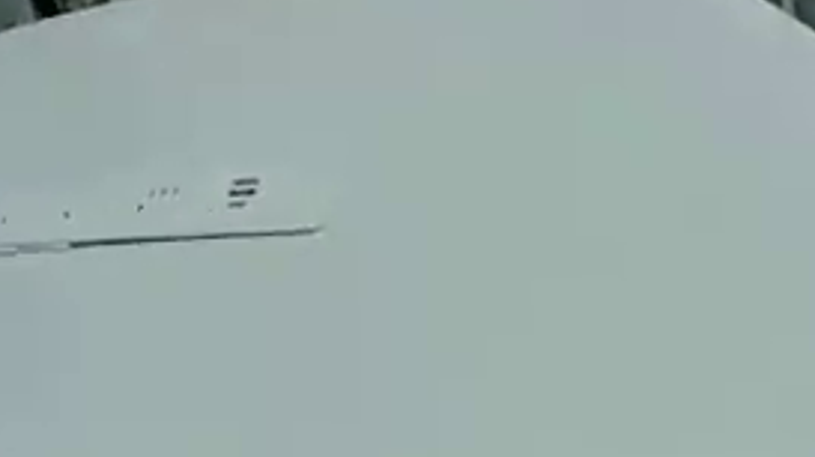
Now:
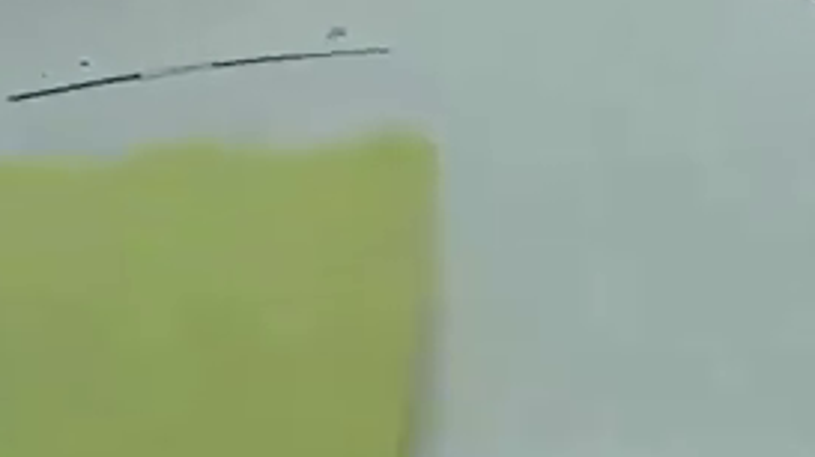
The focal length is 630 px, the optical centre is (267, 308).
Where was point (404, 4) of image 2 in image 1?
[357, 120]
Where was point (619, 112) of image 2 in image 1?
[676, 388]
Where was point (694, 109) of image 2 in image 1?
[785, 361]
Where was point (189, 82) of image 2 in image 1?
[40, 270]
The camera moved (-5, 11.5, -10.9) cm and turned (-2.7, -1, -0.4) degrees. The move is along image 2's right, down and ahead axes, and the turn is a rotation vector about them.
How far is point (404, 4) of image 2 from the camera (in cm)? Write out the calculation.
Match in image 1: (357, 120)
Lens distortion: too large to triangulate
Depth ≈ 43.7 cm
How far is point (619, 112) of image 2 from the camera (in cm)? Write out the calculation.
Match in image 1: (676, 388)
Lens distortion: too large to triangulate
Depth ≈ 26.8 cm
